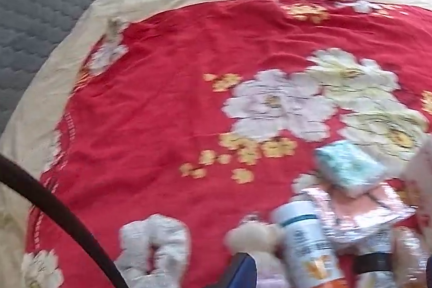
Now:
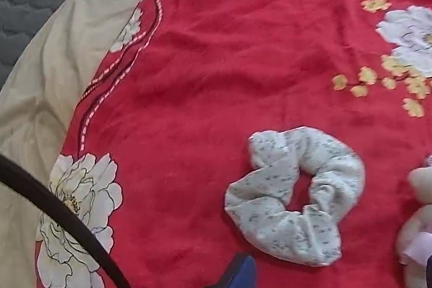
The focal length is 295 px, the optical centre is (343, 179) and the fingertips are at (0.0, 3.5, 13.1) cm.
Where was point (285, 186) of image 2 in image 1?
[139, 259]
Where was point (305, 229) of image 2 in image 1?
[153, 286]
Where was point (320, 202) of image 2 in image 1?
[160, 267]
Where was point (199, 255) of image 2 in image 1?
out of view
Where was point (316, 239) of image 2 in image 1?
out of view
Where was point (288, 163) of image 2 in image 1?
[139, 244]
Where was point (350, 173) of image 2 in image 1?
[181, 243]
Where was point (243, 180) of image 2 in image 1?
[118, 258]
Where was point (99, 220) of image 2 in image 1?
out of view
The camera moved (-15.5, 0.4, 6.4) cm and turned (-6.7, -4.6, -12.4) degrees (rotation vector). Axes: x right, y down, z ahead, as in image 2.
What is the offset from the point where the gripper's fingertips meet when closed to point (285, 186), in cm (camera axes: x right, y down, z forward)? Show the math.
Match in image 1: (139, 259)
Lens distortion: too large to triangulate
Depth ≈ 19.2 cm
Right of the camera = (x - centre x) × depth / focal length = (285 - 343) × 19.2 / 295 = -3.8 cm
Down from the camera = (y - centre y) × depth / focal length = (186 - 179) × 19.2 / 295 = 0.5 cm
Offset = (right, down, depth) - fingertips = (-3.8, 0.5, 19.2) - (0.0, 3.5, 13.1) = (-3.8, -3.0, 6.1) cm
Between the fingers? no
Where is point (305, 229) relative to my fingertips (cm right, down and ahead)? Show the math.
Match in image 1: (153, 286)
Lens distortion: too large to triangulate
Depth ≈ 18.2 cm
Right of the camera = (x - centre x) × depth / focal length = (305 - 343) × 18.2 / 295 = -2.3 cm
Down from the camera = (y - centre y) × depth / focal length = (229 - 179) × 18.2 / 295 = 3.1 cm
Offset = (right, down, depth) - fingertips = (-2.3, 3.1, 18.2) - (0.0, 3.5, 13.1) = (-2.3, -0.4, 5.1) cm
Between the fingers? no
